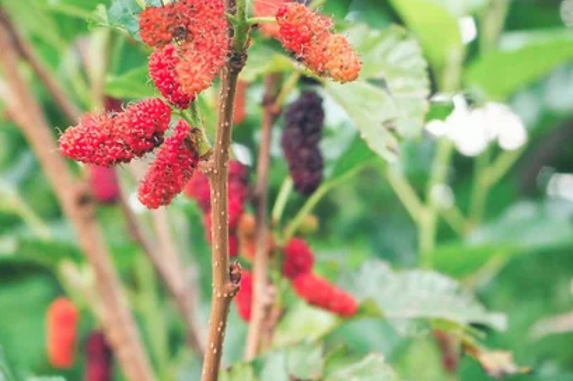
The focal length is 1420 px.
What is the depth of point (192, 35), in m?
0.291
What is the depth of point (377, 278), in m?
0.428
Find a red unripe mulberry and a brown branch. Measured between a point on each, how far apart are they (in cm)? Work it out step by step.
Red unripe mulberry: pixel (170, 168), depth ≈ 30.2 cm
Brown branch: pixel (261, 222), depth ≈ 39.7 cm
Difference across the image ≈ 3.3 cm
Depth difference = 39.7 - 30.2 = 9.5 cm
Distance = sqrt(difference across the image^2 + depth difference^2) = sqrt(3.3^2 + 9.5^2) = 10.1 cm
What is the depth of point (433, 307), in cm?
41.1
